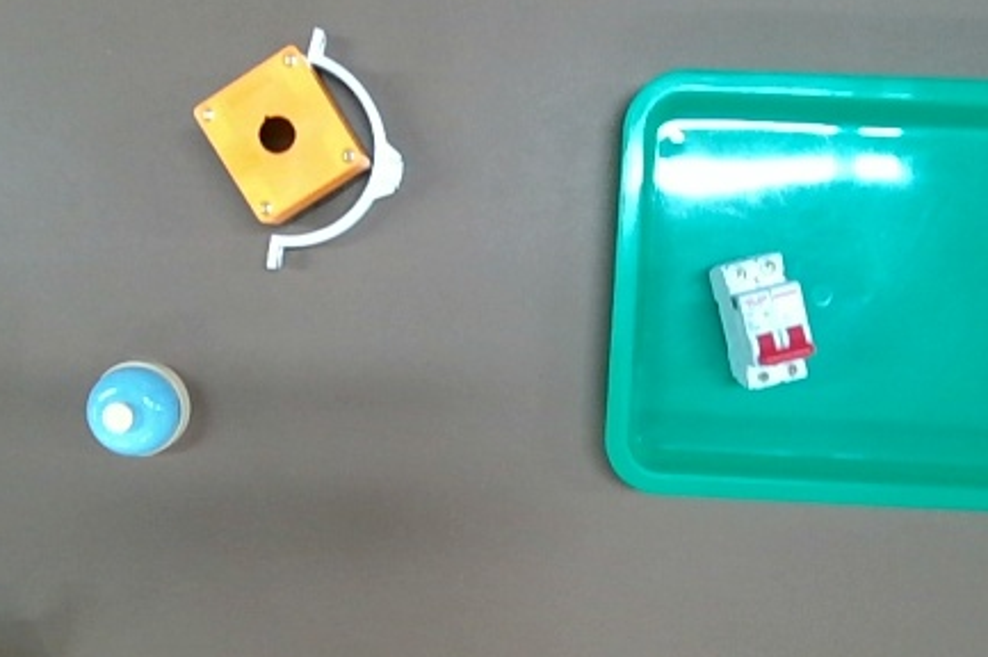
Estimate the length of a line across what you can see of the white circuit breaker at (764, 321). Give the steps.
True size: about 7.6 cm
Edge pixels: (750, 259), (779, 383)
Apparent size = sqrt((779 - 750)^2 + (383 - 259)^2) = 127 px
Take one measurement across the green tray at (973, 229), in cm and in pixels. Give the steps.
True size: about 25.9 cm
Edge pixels: (883, 502), (903, 78)
Apparent size = sqrt((903 - 883)^2 + (502 - 78)^2) = 424 px
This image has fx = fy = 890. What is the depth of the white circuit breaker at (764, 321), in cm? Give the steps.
Distance = focal length * true size / apparent size = 890 * 7.6 / 127 = 53.3 cm
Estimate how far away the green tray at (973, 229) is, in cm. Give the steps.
Distance = focal length * true size / apparent size = 890 * 25.9 / 424 = 54.4 cm
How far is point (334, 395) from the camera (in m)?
0.590
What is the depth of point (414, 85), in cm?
56.1
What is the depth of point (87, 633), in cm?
62.2
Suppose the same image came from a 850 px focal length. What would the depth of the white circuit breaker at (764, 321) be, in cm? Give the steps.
Distance = focal length * true size / apparent size = 850 * 7.6 / 127 = 50.9 cm
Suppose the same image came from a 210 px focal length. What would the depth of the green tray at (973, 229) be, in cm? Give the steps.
Distance = focal length * true size / apparent size = 210 * 25.9 / 424 = 12.8 cm
